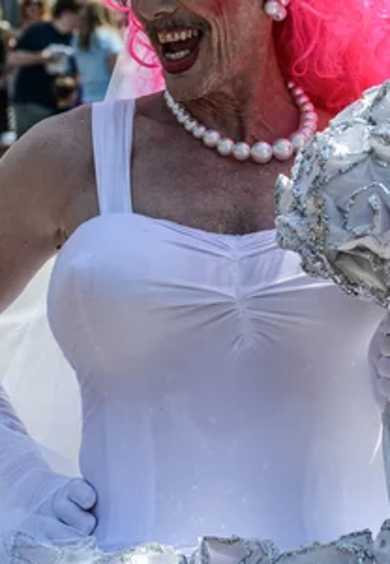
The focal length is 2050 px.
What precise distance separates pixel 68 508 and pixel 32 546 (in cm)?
12

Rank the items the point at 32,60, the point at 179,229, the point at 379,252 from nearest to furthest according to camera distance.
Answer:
the point at 379,252
the point at 179,229
the point at 32,60

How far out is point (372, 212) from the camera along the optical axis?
261cm

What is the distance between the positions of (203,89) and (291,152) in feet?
0.62

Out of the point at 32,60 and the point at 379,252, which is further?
the point at 32,60

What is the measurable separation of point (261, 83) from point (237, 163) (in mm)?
151

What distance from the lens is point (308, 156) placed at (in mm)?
2688

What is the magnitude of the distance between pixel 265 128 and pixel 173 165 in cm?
18

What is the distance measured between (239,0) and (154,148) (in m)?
0.27

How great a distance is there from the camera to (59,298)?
307cm

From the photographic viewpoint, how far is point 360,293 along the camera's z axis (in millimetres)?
2701

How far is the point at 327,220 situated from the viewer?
2.64m

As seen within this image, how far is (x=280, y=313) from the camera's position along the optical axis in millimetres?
3014

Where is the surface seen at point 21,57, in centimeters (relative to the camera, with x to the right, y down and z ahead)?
(-124, -161, 1461)

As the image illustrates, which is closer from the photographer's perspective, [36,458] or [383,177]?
[383,177]

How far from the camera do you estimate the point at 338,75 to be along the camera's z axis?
337 cm

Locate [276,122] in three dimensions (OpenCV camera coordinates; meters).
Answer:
(0.13, -0.26, 3.31)

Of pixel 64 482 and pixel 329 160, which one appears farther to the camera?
pixel 64 482

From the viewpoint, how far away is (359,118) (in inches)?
106

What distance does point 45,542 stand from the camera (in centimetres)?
298

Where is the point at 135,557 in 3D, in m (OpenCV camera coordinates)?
(-0.08, 0.39, 2.90)

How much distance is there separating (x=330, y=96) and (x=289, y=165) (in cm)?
18

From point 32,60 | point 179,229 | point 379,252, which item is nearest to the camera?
point 379,252
